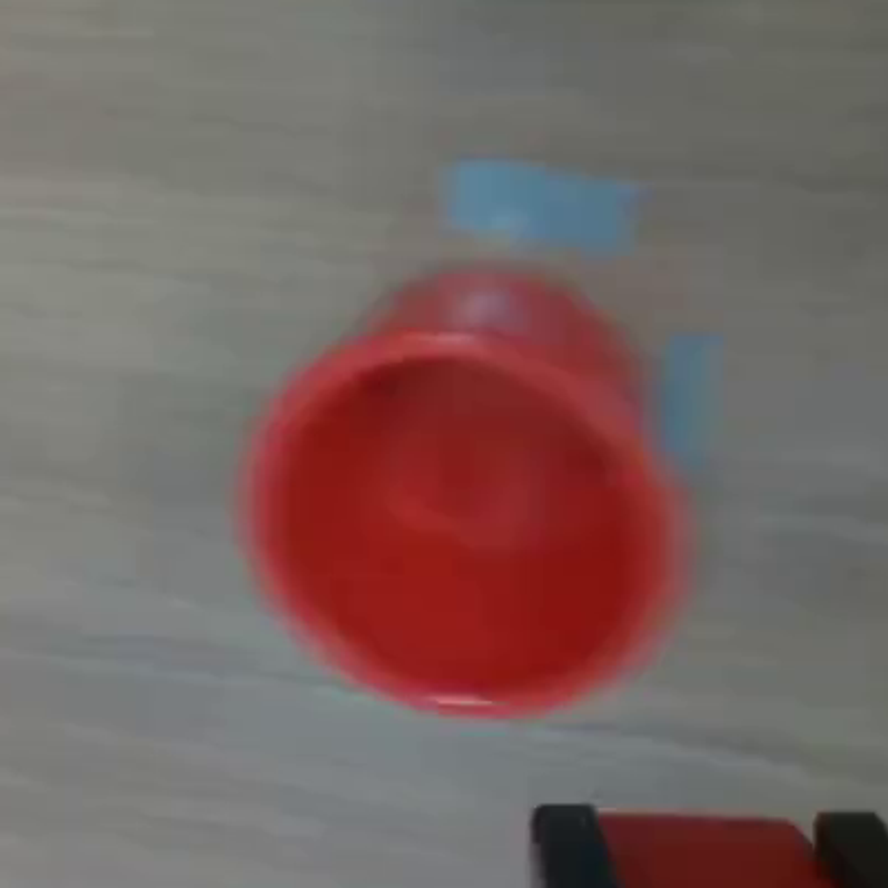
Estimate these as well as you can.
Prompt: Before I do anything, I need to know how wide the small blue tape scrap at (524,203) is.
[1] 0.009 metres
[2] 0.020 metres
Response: 2

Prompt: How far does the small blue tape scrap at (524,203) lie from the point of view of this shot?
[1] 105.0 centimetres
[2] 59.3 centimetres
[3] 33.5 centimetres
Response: 3

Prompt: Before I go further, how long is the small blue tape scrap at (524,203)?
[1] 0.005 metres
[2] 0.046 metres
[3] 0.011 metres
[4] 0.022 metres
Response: 2

